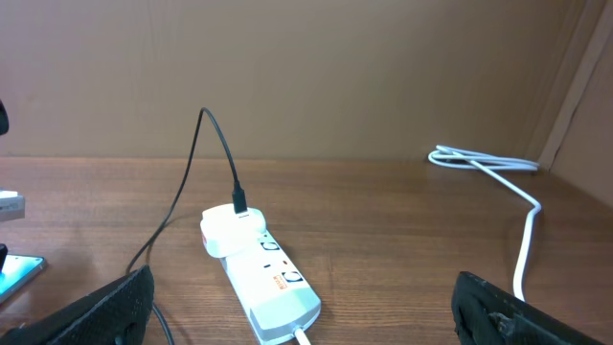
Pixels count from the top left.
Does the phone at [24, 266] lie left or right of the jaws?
left
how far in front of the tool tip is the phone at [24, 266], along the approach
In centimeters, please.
~18.6 cm
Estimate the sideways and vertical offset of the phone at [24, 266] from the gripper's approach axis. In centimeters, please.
left: 30.3 cm; down: 16.0 cm
